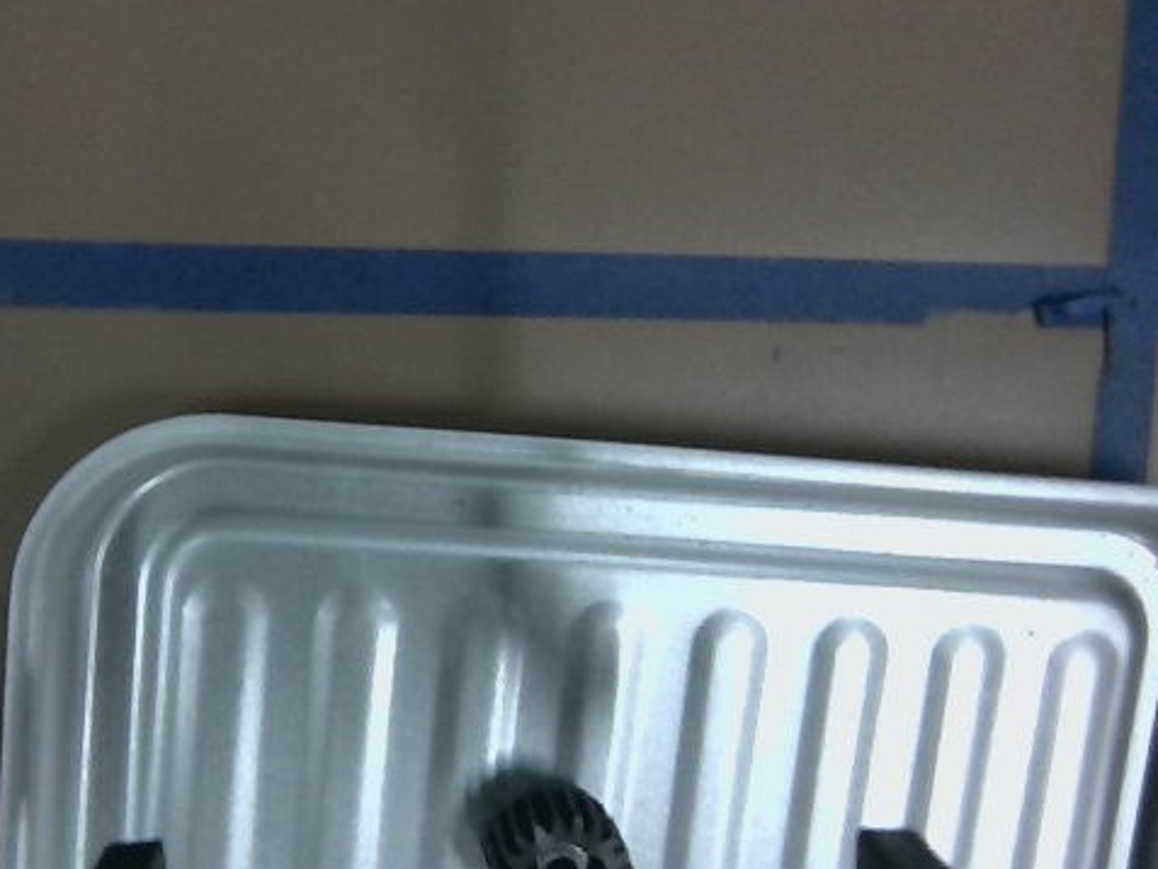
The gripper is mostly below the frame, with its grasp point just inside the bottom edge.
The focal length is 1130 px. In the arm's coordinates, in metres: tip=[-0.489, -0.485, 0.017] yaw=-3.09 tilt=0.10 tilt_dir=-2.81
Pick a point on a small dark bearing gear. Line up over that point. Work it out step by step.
Small dark bearing gear: at (562, 867)
Where the gripper would land: (487, 820)
Error right in the image ≈ 0.011 m
Error up in the image ≈ -0.008 m
Image right, in the arm's axes = (cos(yaw), sin(yaw)) = (cos(-3.09), sin(-3.09)) = (-0.999, -0.052)
Image up, in the arm's axes = (-sin(yaw), cos(yaw)) = (0.052, -0.999)
Move = error right × image right + error up × image up = 0.011 × (-0.999, -0.052) + (-0.008) × (0.052, -0.999) = (-0.011, 0.007) m
Goal = tip + move = (-0.489, -0.485) + (-0.011, 0.007) = (-0.500, -0.478) m
Length of the move = √((-0.011)² + 0.007²) = 0.013 m
Lined up to begin with (within 0.02 m)? 0.013 < 0.02, so yes
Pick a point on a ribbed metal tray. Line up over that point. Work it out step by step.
Ribbed metal tray: at (853, 576)
Where the gripper would land: (487, 820)
Error right in the image ≈ 0.059 m
Error up in the image ≈ 0.036 m
Image right, in the arm's axes = (cos(yaw), sin(yaw)) = (cos(-3.09), sin(-3.09)) = (-0.999, -0.052)
Image up, in the arm's axes = (-sin(yaw), cos(yaw)) = (0.052, -0.999)
Move = error right × image right + error up × image up = 0.059 × (-0.999, -0.052) + 0.036 × (0.052, -0.999) = (-0.057, -0.039) m
Goal = tip + move = (-0.489, -0.485) + (-0.057, -0.039) = (-0.546, -0.524) m
Length of the move = √((-0.057)² + (-0.039)²) = 0.069 m
Lined up to begin with (within 0.02 m)? 0.069 ≥ 0.02, so no
